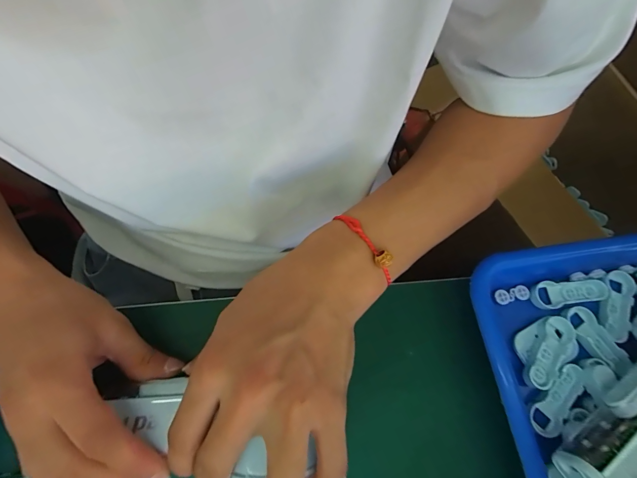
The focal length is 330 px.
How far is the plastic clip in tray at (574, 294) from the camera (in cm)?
23.1
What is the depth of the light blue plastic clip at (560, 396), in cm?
20.9
